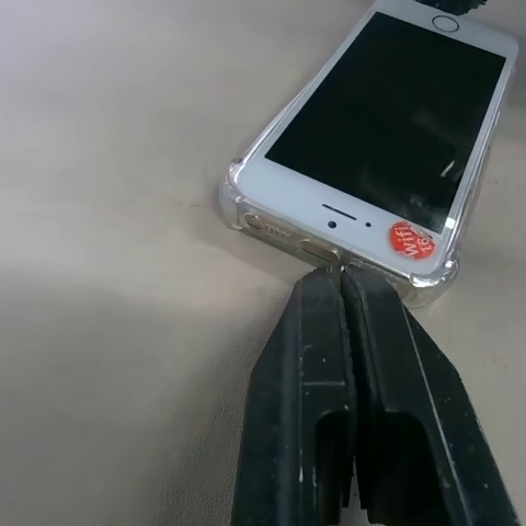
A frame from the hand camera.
**Question:** How big is the red round sticker along its longest side?
**Answer:** 12 millimetres.

**Question:** How far back from the lens is the red round sticker?
**Answer:** 109 millimetres.

